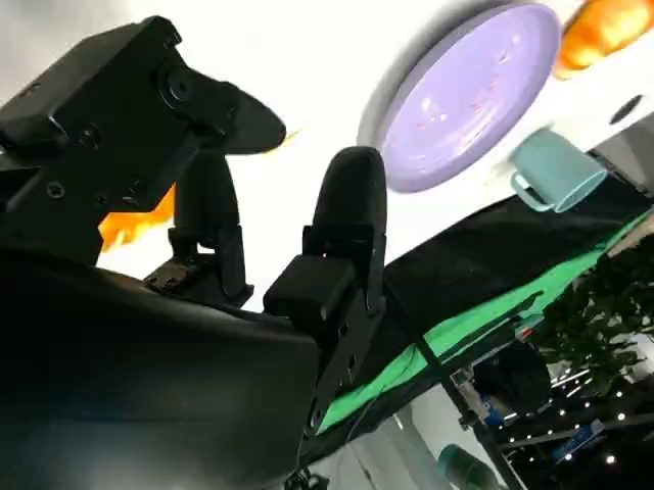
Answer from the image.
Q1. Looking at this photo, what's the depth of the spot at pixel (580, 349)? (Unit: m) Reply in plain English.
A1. The spot at pixel (580, 349) lies at roughly 3.728 meters from the camera.

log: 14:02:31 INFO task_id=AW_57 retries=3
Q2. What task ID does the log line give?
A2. AW_57

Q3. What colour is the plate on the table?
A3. Light purple

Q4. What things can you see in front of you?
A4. I can see a plate, a mug, some orange-brown items that look like bread, a white table, a green strip, some plant leaves and my black gripper.

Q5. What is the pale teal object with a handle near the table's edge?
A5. It is a mug.

